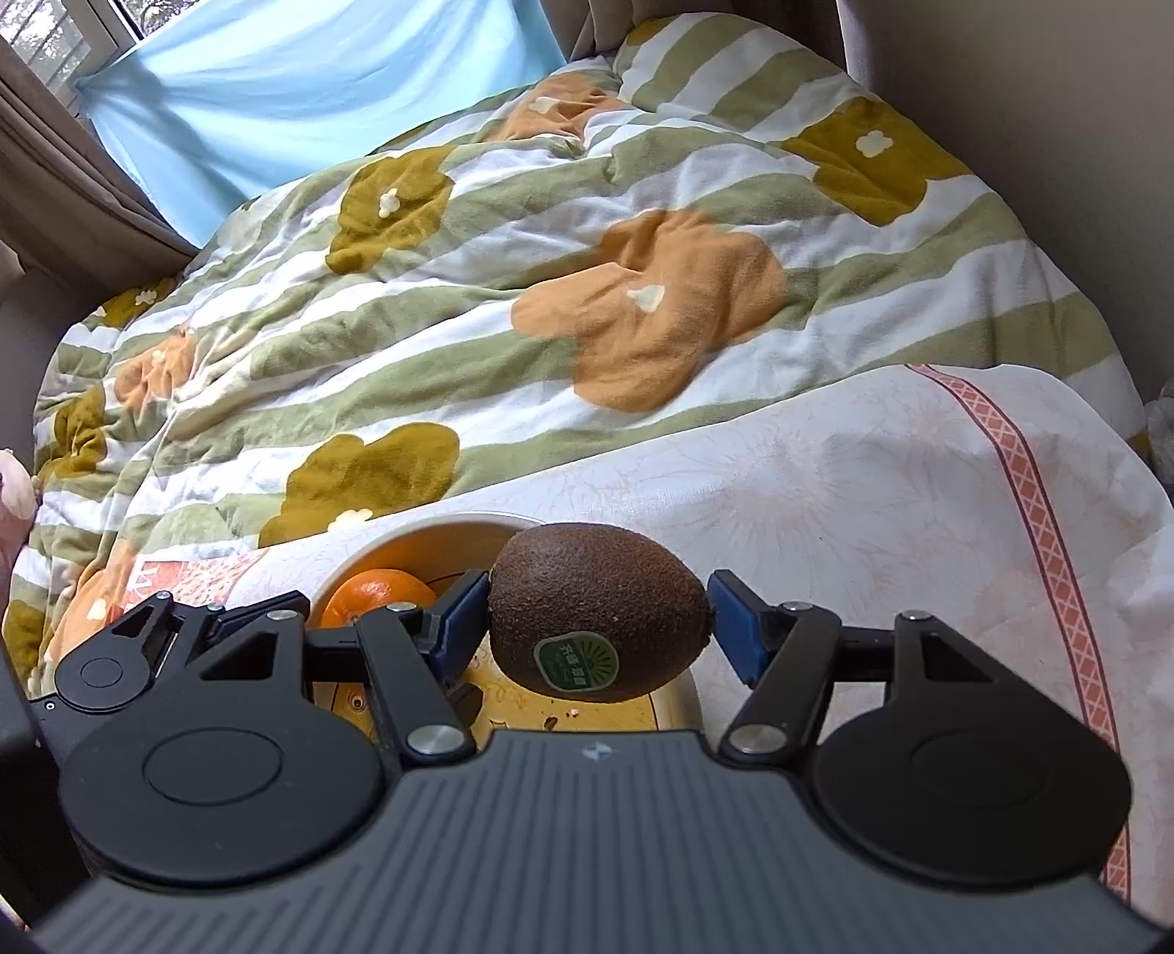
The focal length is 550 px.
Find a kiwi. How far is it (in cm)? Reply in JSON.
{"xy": [596, 614], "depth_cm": 11.5}
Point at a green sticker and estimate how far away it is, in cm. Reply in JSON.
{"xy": [572, 660], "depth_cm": 11.6}
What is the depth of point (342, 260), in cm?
73.8
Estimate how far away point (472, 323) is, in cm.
57.7
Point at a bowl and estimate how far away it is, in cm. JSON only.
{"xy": [434, 548], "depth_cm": 23.1}
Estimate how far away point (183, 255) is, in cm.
109.9
